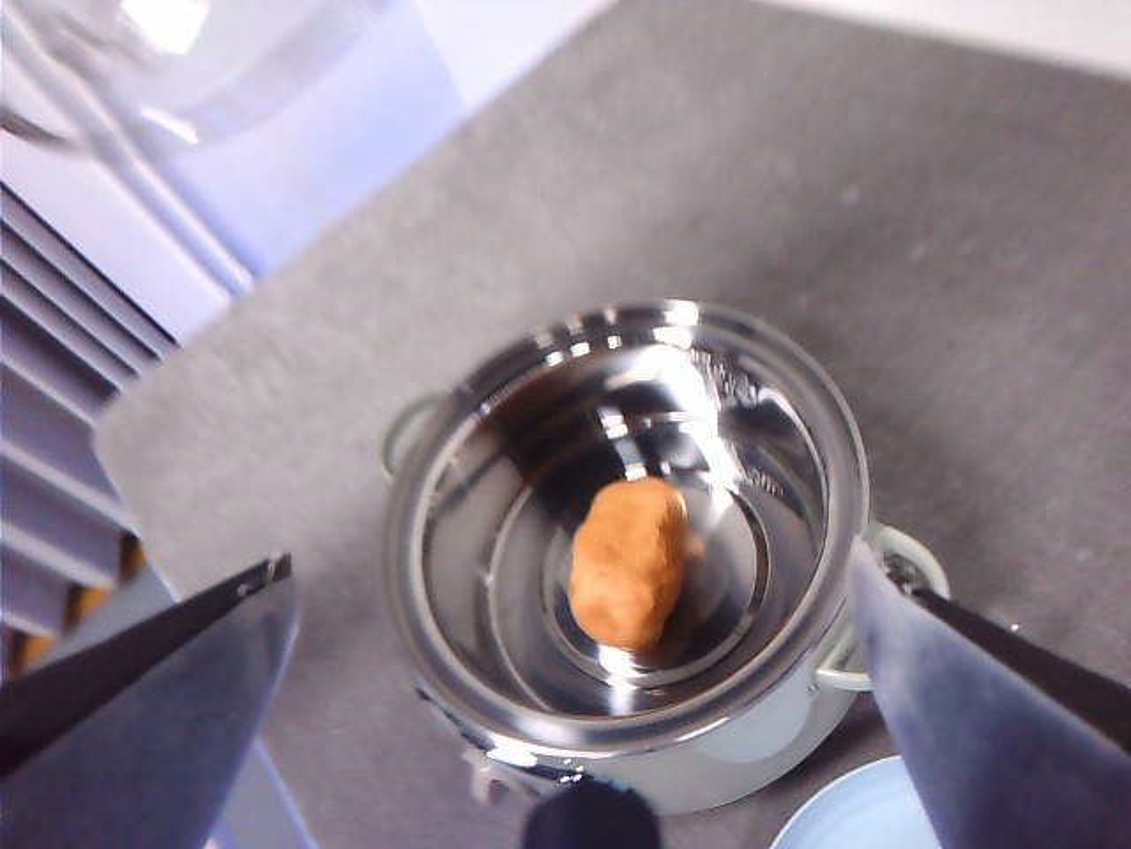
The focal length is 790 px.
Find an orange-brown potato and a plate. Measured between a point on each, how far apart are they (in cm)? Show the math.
Orange-brown potato: at (626, 573), depth ≈ 38.6 cm
Plate: at (870, 809), depth ≈ 38.2 cm
Difference across the image ≈ 16.1 cm
Depth difference = 38.6 − 38.2 = 0.4 cm
Straight-line distance = √(difference across the image² + depth difference²) = √(16.1² + 0.4²) = 16.1 cm
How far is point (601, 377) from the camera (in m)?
0.448
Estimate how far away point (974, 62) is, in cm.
65.8
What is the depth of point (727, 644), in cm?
41.5
